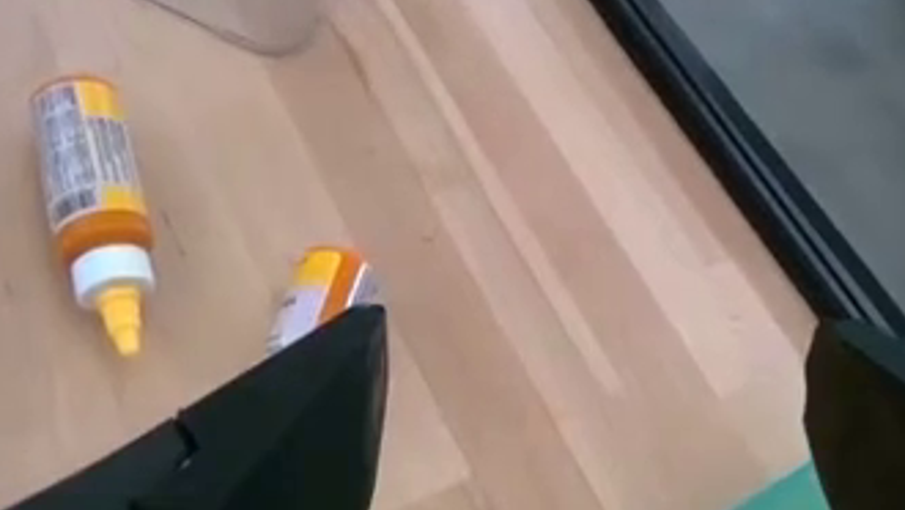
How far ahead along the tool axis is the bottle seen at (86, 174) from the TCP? 22.3 centimetres
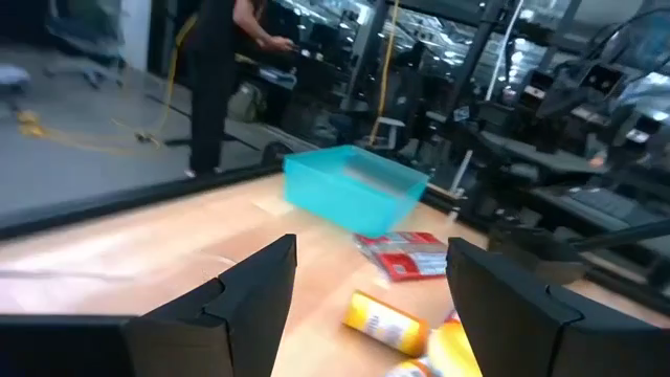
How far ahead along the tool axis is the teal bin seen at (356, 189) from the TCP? 35.5 centimetres
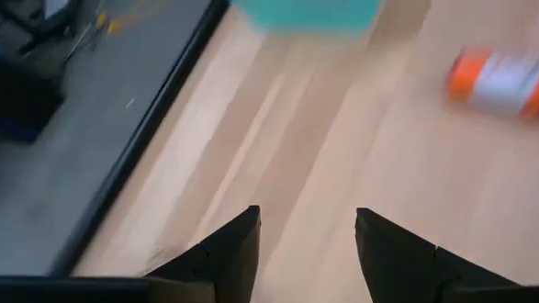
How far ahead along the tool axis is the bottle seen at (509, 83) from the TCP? 13.6 centimetres
